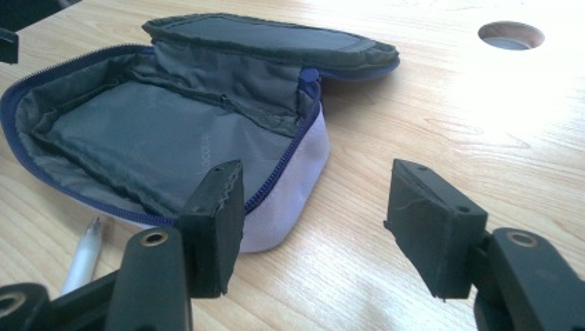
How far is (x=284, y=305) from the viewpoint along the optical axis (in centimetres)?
14.0

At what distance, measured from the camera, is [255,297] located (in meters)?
0.14

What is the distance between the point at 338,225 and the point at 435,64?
16.9 centimetres

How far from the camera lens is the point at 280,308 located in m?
0.14

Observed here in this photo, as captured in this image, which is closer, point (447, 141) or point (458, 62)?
point (447, 141)

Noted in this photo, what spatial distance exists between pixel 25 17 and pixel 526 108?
1310mm

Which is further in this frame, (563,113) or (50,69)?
(50,69)

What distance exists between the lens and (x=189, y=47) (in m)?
0.24

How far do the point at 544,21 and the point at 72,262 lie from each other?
402 mm

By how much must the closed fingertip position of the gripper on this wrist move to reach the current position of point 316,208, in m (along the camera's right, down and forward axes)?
(0.005, 0.018, 0.059)

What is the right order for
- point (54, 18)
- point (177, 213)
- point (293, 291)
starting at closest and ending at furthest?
point (293, 291) < point (177, 213) < point (54, 18)

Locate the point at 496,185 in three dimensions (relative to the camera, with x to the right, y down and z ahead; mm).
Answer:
(114, 11, 167)

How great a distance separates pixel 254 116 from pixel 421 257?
0.16 meters

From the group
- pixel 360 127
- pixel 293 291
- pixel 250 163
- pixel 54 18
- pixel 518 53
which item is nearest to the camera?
pixel 293 291

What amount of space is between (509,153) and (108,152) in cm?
26.0

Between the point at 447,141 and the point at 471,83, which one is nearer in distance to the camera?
the point at 447,141

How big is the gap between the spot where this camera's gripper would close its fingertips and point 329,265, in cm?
5.8

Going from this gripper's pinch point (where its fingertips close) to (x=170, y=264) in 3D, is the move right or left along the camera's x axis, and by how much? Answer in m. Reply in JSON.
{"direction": "left", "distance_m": 0.033}

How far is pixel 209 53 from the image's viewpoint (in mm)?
235

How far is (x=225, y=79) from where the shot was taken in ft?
0.77

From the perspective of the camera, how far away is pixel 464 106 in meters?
0.21

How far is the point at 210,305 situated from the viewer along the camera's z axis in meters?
0.14

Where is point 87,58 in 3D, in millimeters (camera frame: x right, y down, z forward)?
(-163, -85, 238)

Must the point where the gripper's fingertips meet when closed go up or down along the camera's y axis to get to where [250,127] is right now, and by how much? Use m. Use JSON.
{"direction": "up", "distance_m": 0.033}

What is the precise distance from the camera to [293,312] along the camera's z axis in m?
0.14

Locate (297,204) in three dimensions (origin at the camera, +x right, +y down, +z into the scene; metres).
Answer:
(0.003, 0.021, 0.159)

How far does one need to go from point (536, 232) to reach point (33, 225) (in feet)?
0.94
